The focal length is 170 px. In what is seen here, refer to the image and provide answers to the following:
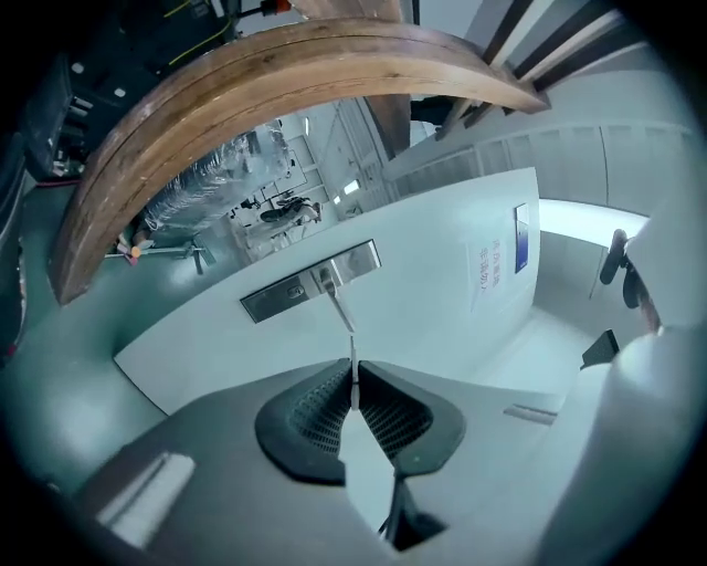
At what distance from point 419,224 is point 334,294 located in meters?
0.26

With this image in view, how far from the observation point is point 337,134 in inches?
106.52

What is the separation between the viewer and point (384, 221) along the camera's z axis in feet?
1.17

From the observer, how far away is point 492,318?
22.73 inches

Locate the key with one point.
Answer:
(354, 354)

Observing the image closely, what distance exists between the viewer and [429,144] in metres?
1.20

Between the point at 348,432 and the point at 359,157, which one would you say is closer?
the point at 348,432

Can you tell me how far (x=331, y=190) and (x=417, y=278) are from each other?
4.20 meters

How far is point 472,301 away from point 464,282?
99 millimetres

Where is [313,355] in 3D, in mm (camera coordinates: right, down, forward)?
(-107, 202, 421)

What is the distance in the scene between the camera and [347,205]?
3662 millimetres

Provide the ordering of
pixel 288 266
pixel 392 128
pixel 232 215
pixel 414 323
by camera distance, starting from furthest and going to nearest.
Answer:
pixel 232 215
pixel 392 128
pixel 414 323
pixel 288 266

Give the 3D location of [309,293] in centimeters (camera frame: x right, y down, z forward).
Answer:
(-9.5, 2.8, 36.0)

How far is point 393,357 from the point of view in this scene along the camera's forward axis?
1.613 feet

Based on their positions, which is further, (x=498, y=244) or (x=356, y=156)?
(x=356, y=156)

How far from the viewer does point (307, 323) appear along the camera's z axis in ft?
1.28

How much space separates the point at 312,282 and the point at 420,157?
1820mm

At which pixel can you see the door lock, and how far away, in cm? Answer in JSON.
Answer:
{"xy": [296, 292], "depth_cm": 35.2}

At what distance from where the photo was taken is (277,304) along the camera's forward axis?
0.35m
